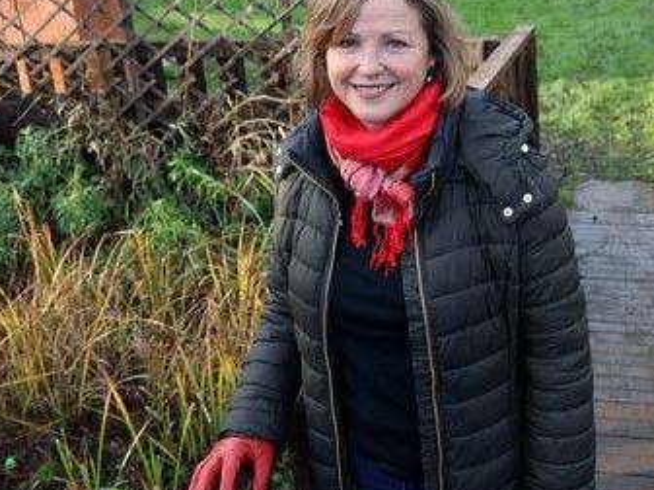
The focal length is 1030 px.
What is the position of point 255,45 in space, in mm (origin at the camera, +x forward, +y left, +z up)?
(5817, 392, 1117)

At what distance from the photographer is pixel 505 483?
1977mm

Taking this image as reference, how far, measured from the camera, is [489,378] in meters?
1.86

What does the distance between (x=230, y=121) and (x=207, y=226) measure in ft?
2.70

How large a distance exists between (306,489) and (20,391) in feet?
5.86

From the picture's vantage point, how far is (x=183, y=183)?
18.1 feet

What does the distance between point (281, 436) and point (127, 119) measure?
445 centimetres

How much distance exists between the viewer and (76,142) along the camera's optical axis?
592cm

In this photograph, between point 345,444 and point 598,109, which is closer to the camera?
point 345,444

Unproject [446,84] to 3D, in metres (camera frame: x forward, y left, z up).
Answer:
(1.84, -0.22, 0.29)

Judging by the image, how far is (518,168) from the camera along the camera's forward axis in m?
1.78

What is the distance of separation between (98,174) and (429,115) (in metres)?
4.46

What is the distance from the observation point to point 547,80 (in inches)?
334

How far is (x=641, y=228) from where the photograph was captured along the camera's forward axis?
541cm

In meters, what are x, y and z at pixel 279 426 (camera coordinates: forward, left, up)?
(2.09, 0.09, -0.36)

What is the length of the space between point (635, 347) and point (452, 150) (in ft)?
8.87

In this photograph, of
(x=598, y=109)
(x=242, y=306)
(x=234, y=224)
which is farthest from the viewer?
(x=598, y=109)

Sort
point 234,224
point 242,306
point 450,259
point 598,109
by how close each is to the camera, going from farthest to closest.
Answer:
point 598,109, point 234,224, point 242,306, point 450,259

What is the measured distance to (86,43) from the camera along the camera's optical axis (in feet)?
20.7

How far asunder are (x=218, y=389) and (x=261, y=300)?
485 mm

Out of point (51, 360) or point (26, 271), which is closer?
point (51, 360)

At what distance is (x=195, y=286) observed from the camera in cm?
449

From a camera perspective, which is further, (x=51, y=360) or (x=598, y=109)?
(x=598, y=109)
